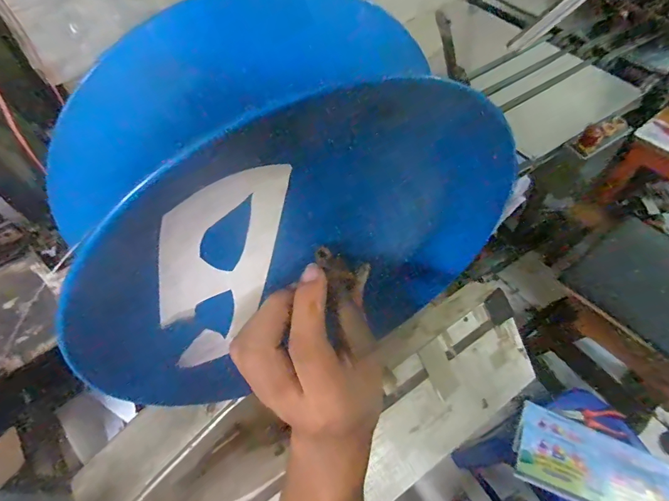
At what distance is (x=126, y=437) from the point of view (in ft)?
1.231

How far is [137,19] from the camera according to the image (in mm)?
1042

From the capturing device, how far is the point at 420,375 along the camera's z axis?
63.2 centimetres

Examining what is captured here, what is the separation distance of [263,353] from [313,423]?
0.180 feet

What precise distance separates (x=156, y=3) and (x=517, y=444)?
139.9cm

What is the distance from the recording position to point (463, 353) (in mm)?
660

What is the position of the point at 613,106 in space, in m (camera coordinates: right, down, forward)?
(0.763, -0.393, 1.028)

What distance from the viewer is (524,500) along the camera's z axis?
0.947 meters

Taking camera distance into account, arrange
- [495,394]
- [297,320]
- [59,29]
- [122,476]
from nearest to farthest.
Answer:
[297,320], [122,476], [495,394], [59,29]

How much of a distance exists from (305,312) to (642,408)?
1.210 meters

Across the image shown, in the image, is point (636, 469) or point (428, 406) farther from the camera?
point (636, 469)

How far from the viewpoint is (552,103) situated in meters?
1.186

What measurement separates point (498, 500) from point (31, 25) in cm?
171.8

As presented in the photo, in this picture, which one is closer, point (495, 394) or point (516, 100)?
point (495, 394)

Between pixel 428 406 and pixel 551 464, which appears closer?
pixel 428 406

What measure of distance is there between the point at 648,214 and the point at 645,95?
98.4 cm

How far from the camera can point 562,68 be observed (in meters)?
1.118

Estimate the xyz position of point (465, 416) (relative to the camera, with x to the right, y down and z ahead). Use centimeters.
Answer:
(23.2, 29.3, 67.8)

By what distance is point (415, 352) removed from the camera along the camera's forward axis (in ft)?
2.049

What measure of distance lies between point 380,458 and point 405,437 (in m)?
0.053

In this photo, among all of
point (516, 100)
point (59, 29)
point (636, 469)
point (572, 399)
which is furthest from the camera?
point (516, 100)

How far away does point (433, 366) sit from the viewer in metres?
0.640

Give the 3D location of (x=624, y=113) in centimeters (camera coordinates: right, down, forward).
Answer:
(77.9, -36.8, 100.9)
